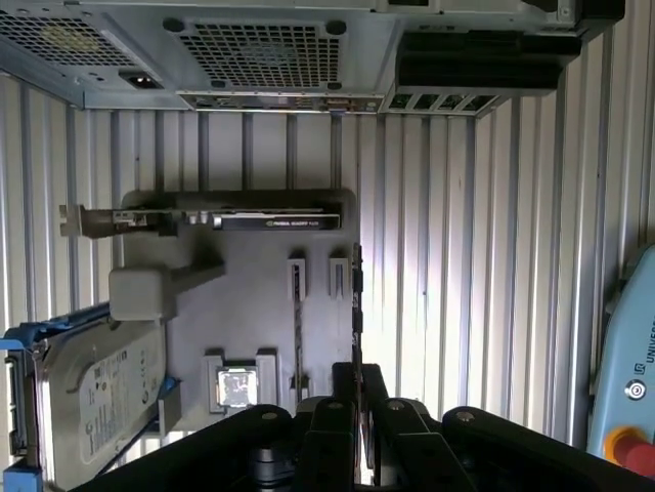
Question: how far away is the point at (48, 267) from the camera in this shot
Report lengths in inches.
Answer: Roughly 14.2 in

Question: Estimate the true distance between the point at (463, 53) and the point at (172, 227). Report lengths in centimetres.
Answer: Roughly 25.8 cm

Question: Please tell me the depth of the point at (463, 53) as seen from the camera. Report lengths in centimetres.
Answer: Roughly 20.6 cm

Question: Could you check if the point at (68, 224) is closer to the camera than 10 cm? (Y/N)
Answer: N

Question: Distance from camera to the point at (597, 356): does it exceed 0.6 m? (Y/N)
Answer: N

